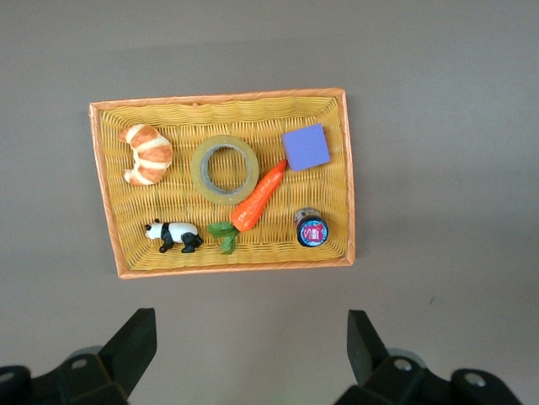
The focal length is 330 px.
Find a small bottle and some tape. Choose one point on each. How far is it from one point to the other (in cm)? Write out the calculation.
Small bottle: at (312, 228), depth ≈ 50.1 cm
Tape: at (223, 197), depth ≈ 52.9 cm
Difference in the image plane ≈ 14.7 cm
Depth difference = 52.9 − 50.1 = 2.8 cm
Distance = √(difference in the image plane² + depth difference²) = √(14.7² + 2.8²) = 15.0 cm
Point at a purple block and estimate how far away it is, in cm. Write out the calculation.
Location: (306, 147)
Opposite edges: (285, 153), (325, 142)
Size in pixels = √((325 − 285)² + (153 − 142)²) = 41 px
Physical size ≈ 6.4 cm
Distance from the camera = focal length × physical size ÷ size in pixels = 330 × 6.4 ÷ 41 = 51.5 cm
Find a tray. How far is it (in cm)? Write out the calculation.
Location: (255, 117)
Opposite edges: (101, 190), (352, 175)
Size in pixels = √((352 − 101)² + (190 − 175)²) = 251 px
Physical size ≈ 39.6 cm
Distance from the camera = focal length × physical size ÷ size in pixels = 330 × 39.6 ÷ 251 = 52.1 cm
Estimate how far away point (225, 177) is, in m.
0.576
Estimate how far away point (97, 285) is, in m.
0.605
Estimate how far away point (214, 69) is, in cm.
54.9
